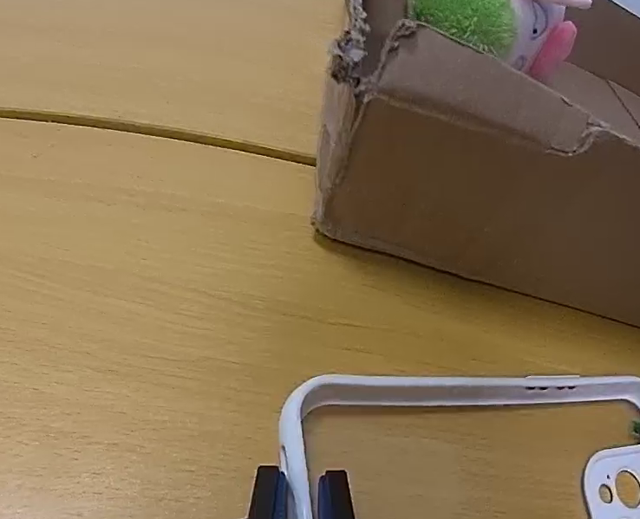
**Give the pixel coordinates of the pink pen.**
Not in view.

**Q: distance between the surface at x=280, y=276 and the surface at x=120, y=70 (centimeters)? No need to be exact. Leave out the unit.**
16

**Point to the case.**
x=473, y=494

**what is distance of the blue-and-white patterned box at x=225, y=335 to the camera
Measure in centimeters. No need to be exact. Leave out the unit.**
Not visible.

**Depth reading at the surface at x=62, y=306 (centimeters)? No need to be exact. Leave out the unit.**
16

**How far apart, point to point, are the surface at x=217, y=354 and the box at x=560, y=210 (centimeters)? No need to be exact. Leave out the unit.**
12

